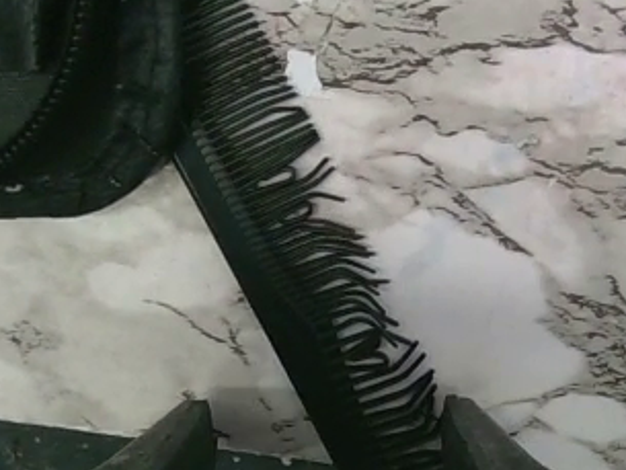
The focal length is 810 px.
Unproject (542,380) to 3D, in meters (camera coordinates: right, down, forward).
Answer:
(0.042, 0.027, 0.143)

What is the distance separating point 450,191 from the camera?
0.136m

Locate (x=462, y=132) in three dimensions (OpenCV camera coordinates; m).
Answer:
(0.025, -0.017, 0.132)

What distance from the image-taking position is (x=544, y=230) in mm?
135

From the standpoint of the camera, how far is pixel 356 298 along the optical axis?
0.142 metres

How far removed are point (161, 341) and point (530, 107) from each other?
7.8 cm

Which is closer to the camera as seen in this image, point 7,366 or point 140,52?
point 140,52

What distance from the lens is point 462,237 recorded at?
0.137 m

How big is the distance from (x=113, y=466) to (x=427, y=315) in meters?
0.061

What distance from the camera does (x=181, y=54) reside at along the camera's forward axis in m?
0.125

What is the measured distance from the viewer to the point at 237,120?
13.5 centimetres

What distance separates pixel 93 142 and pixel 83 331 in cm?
3.8

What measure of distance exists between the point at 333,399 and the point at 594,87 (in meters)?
0.070

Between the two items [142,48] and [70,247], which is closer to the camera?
[142,48]

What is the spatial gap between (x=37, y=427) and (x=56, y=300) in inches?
1.77

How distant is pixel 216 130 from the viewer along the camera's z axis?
136mm

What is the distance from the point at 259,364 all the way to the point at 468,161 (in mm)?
53

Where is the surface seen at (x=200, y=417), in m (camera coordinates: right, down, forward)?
(-0.019, 0.030, 0.133)

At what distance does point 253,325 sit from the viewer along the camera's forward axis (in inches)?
5.79

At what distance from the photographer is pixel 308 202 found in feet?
0.454
